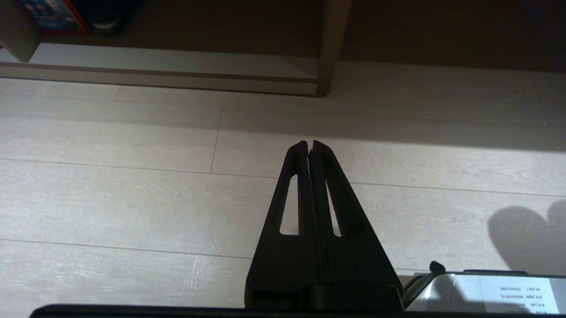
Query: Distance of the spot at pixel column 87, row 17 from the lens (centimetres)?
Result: 76.7 cm
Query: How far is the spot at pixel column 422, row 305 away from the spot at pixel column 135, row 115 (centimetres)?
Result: 79.9 cm
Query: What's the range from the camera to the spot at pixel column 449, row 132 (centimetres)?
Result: 77.9 cm
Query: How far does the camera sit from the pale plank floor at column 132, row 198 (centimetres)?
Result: 71.2 cm
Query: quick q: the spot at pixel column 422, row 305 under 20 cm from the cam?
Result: no
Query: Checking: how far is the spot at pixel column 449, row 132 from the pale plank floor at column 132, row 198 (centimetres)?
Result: 84.4 cm
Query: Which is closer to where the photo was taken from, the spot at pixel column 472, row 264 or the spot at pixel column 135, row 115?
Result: the spot at pixel column 472, row 264
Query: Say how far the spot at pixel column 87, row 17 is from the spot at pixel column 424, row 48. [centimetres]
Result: 96.6 cm
